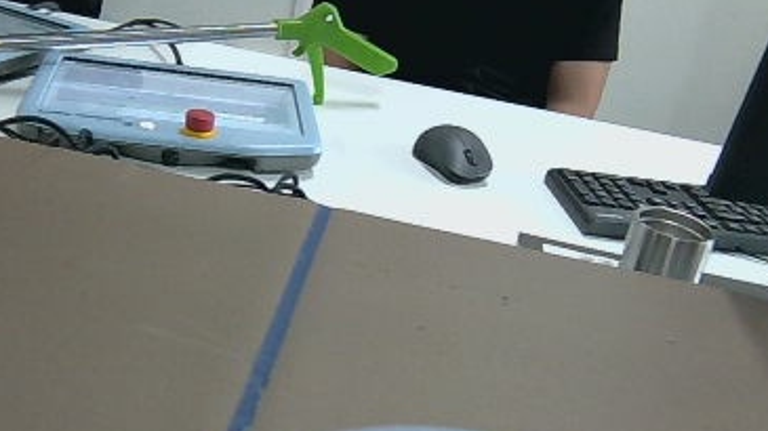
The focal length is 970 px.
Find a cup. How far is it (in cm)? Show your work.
Location: (668, 242)
Endpoints: (628, 234), (708, 253)
Apparent size = √((708 − 628)² + (253 − 234)²) = 82 px
Real size ≈ 5.5 cm
Distance from the camera = focal length × real size / apparent size = 970 × 5.5 / 82 = 65.1 cm
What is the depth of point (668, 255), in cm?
68.4
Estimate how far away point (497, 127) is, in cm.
122.8
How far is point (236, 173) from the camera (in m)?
0.938
